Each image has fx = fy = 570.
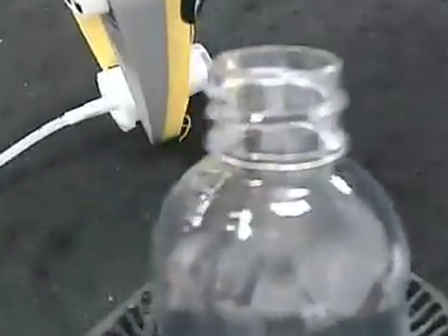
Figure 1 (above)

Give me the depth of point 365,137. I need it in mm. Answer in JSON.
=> {"answer_mm": 221}
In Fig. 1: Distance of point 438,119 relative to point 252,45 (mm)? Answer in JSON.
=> {"answer_mm": 90}
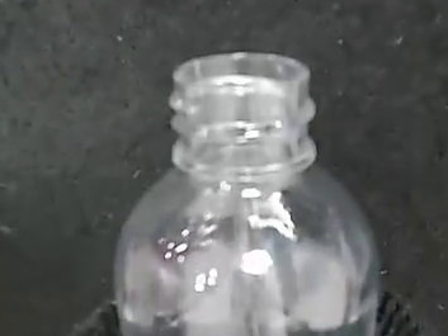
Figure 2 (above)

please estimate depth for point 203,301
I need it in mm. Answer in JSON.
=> {"answer_mm": 97}
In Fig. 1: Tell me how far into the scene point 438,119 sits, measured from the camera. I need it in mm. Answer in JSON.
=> {"answer_mm": 223}
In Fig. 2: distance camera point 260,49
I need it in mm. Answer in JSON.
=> {"answer_mm": 132}
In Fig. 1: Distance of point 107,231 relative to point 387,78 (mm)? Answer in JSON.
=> {"answer_mm": 131}
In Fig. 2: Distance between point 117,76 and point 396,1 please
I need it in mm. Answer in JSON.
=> {"answer_mm": 64}
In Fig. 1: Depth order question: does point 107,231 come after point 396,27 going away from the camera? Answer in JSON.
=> {"answer": false}
